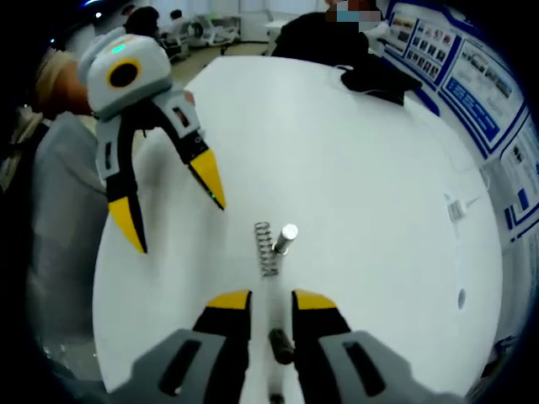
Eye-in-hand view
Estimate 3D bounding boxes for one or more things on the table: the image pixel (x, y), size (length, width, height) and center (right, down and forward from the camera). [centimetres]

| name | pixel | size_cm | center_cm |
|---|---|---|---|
| silver metal pin | [288, 234] | [1.2, 1.2, 5.7] | [1.1, 3.4, 14.5] |

